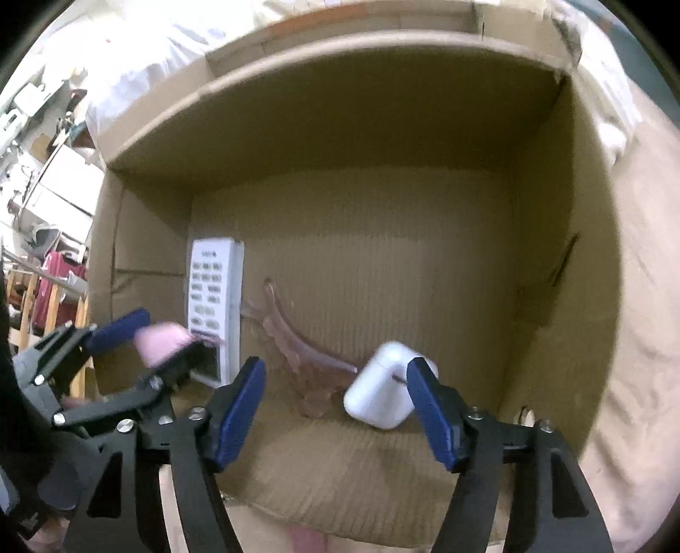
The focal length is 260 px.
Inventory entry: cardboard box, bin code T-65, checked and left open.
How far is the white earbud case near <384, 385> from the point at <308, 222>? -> 4.7 inches
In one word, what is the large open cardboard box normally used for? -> Storage
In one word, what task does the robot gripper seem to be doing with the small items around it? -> Sorting
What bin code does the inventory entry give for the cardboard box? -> T-65
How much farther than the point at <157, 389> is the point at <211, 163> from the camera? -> 2.1 inches
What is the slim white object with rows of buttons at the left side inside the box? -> A remote control
